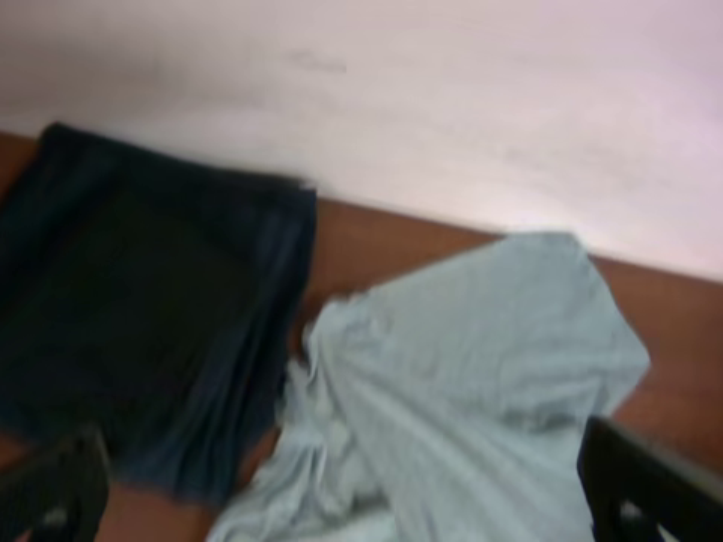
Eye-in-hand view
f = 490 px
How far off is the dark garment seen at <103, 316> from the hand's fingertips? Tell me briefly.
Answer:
12.1 inches, roughly.
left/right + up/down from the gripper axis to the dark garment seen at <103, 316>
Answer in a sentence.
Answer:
You'd move 6.9 inches left and 4.4 inches down.
